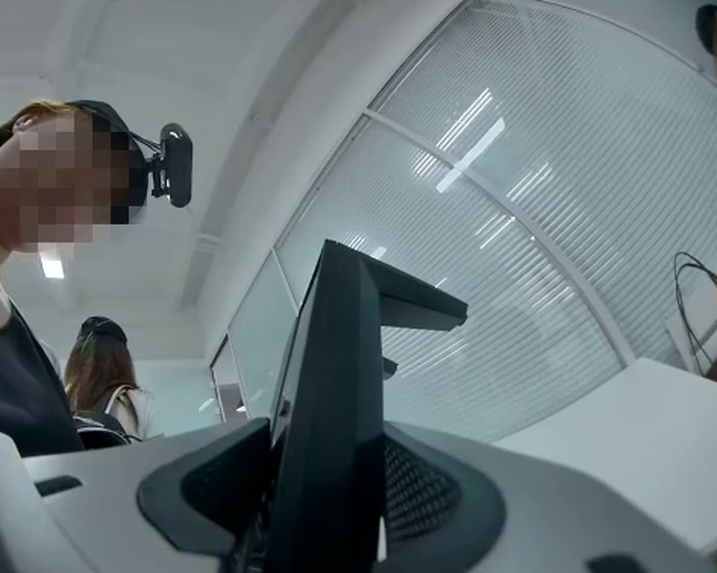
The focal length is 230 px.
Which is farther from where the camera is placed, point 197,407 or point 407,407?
point 197,407

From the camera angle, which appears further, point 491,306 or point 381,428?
point 491,306

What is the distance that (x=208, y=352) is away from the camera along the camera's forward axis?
2425mm

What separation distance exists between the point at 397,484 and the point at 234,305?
224.3cm

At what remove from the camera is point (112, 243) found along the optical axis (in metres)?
1.639

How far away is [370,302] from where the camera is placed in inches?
4.84

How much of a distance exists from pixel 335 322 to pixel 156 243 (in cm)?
296.1

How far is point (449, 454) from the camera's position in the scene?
67 mm

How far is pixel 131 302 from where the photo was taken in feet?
7.466

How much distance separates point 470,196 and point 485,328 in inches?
18.39

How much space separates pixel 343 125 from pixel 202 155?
1389 mm

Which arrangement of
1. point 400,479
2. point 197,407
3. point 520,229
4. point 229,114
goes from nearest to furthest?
point 400,479
point 520,229
point 229,114
point 197,407

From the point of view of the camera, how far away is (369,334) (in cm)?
11.2

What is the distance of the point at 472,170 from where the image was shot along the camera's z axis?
0.794m

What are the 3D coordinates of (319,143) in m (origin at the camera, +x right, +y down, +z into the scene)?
(-0.231, -0.962, 1.406)

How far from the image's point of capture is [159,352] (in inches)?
87.70

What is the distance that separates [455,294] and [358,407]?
2.589 ft

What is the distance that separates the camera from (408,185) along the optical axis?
983 millimetres

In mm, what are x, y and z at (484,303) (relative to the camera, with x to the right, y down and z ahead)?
(420, 51, 738)

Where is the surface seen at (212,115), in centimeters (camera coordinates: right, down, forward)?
(-115.0, -150.1, 148.1)

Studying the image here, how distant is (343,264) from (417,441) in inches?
3.75

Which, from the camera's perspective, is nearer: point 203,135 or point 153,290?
point 203,135

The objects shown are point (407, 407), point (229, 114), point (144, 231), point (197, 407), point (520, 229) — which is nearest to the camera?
point (520, 229)
